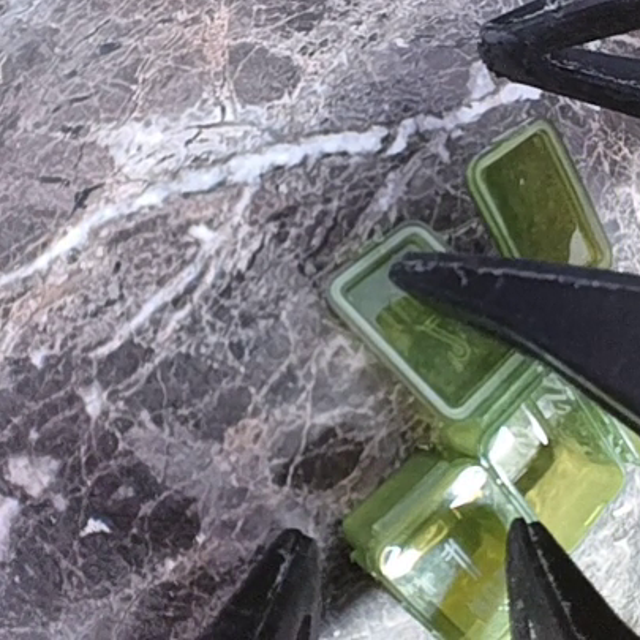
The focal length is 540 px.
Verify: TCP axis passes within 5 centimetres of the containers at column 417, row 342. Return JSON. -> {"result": true}
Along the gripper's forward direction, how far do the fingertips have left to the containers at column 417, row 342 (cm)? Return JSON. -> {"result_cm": 3.1}
